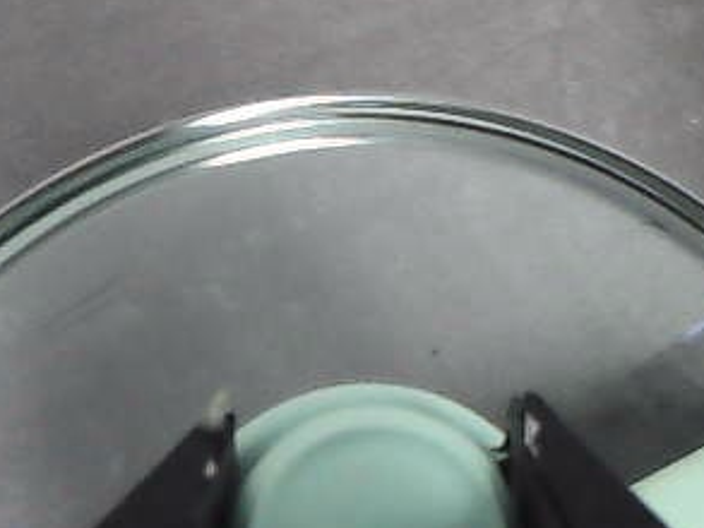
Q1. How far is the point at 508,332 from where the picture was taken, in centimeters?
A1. 38 centimeters

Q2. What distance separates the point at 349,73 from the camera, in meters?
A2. 0.47 meters

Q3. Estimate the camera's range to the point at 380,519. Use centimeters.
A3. 10 centimeters

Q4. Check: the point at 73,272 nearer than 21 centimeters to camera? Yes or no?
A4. yes

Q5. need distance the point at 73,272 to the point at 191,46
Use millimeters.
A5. 328 millimeters

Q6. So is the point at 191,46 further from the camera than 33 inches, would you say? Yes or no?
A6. no

